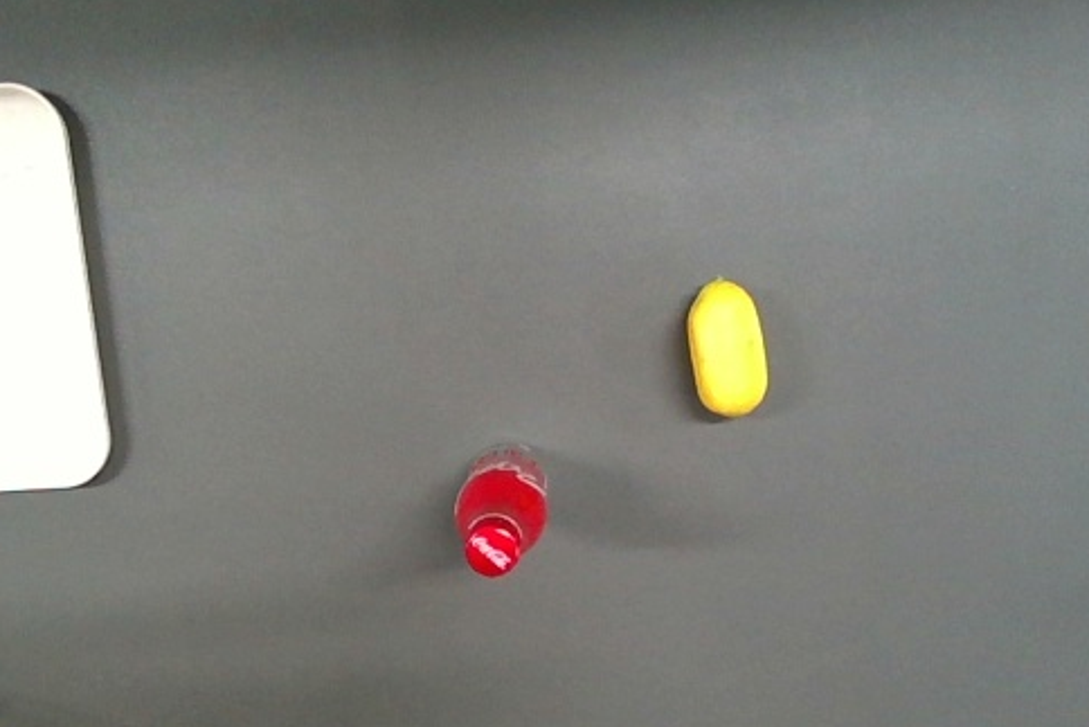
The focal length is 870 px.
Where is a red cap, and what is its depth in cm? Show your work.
Position in the image: (491, 545)
Endpoints: (493, 518), (493, 577)
Size in pixels = 577 - 518 = 59 px
Actual size ≈ 3.1 cm
Distance from the camera = focal length × actual size / size in pixels = 870 × 3.1 / 59 = 45.7 cm
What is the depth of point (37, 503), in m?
0.608
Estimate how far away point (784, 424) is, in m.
0.600
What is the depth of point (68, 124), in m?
0.568
